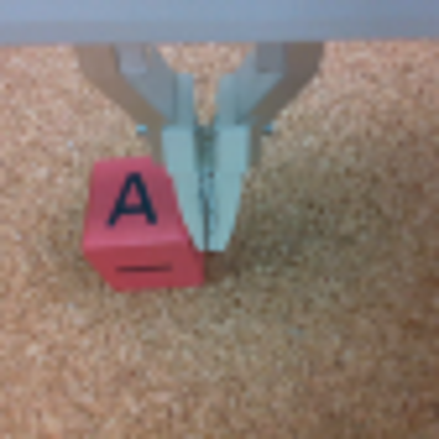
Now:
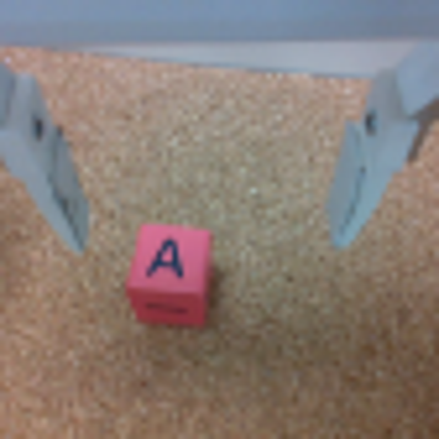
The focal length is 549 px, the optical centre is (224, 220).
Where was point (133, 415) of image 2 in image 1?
[122, 415]
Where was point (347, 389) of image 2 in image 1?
[409, 338]
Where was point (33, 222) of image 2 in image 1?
out of view
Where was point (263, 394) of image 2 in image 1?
[294, 363]
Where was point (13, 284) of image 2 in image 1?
out of view
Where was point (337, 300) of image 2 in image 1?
[375, 223]
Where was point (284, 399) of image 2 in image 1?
[324, 365]
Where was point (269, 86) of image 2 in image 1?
out of view
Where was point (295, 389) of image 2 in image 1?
[336, 349]
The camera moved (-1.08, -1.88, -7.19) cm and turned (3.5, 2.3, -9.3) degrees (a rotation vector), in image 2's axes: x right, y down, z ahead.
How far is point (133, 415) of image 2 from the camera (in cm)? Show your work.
Same point in image 1: (122, 415)
Lens distortion: small
Without the rotation = (122, 415) rotated by (-3.5, -2.3, 9.3) degrees = (62, 434)
Shift in x = 62 - 133 = -71 px
Pixels from centre = 62 - 224 = -162 px
Depth = (focal length × move right - pixels from centre × move ahead) / shift = (549 × (-1.08) - (-162) × (-7.19)) / (-71) = (-592.92 - 1164.78) / (-71) = -1757.7 / (-71) = 24.8 cm
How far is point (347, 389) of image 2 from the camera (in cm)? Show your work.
Same point in image 1: (409, 338)
Lens distortion: small
Without the rotation = (409, 338) rotated by (-3.5, -2.3, 9.3) degrees = (364, 399)
Shift in x = 364 - 347 = 17 px
Pixels from centre = 364 - 224 = 140 px
Depth = (focal length × move right - pixels from centre × move ahead) / shift = (549 × (-1.08) - 140 × (-7.19)) / 17 = (-592.92 - (-1006.6)) / 17 = 413.68 / 17 = 24.3 cm
